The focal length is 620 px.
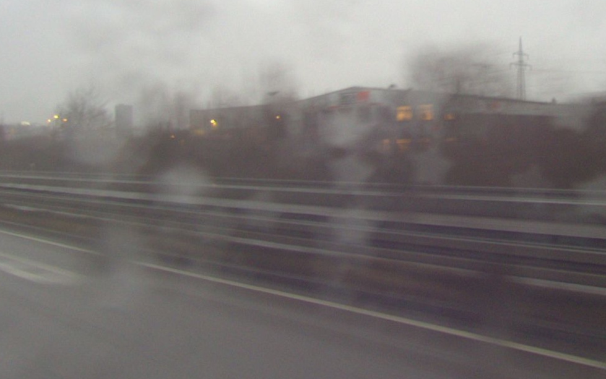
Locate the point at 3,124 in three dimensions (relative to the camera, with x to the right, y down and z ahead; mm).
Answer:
(-37597, -8271, 84162)

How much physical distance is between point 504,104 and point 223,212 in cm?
1883

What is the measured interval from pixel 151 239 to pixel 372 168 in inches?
604

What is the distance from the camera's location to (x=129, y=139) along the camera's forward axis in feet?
179

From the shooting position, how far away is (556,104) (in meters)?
23.2

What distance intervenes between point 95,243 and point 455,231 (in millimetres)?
7795

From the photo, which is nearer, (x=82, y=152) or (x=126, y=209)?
(x=126, y=209)

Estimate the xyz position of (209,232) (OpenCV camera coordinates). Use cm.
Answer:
(-145, 65, 1018)

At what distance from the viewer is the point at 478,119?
2557cm

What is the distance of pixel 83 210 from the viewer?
46.3ft

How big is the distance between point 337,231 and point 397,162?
18.5 m

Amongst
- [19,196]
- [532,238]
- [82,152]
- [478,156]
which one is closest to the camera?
[532,238]

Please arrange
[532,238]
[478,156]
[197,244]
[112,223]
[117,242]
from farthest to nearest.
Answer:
1. [478,156]
2. [112,223]
3. [117,242]
4. [197,244]
5. [532,238]

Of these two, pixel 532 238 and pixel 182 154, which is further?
pixel 182 154

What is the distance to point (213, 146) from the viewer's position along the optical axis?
131ft

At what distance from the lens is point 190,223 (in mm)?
10725

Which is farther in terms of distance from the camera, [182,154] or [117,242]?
[182,154]

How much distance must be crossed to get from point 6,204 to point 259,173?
53.6ft

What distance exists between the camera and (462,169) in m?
23.7

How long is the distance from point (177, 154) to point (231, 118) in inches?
284

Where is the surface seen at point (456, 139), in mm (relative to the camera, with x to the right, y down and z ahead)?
(7026, -2225, 27555)

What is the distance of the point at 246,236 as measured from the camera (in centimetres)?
925

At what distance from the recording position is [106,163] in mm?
48906
